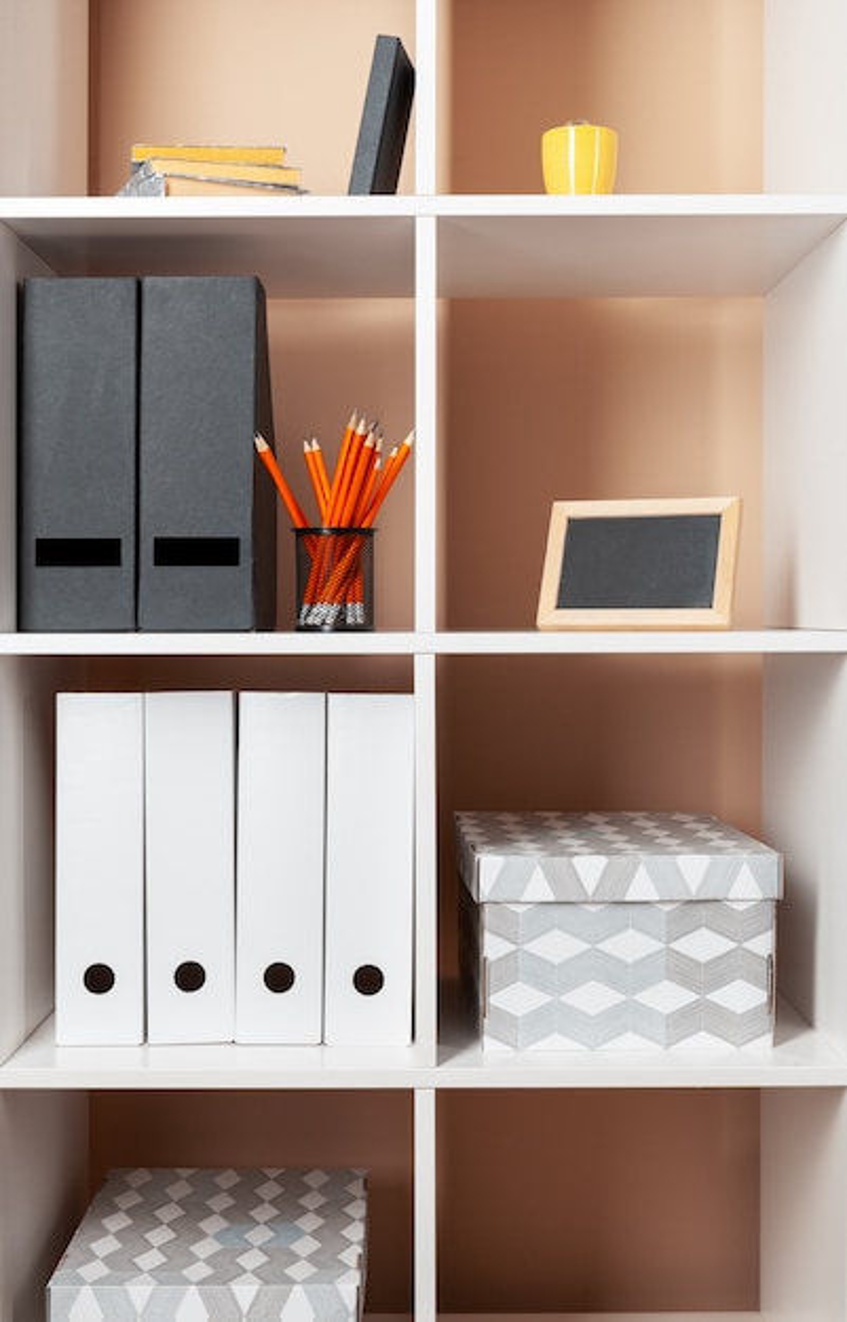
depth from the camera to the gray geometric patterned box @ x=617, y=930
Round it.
2.0 metres.
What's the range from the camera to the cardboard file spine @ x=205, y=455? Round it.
2.0 metres.
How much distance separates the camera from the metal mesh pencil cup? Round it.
2.0 metres.
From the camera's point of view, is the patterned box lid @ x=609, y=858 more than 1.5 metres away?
Yes.
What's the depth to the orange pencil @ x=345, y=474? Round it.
2.0 metres.
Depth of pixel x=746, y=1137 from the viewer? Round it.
2.3 metres.
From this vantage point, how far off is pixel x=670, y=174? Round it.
2.3 metres.
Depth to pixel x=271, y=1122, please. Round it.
2.3 metres.
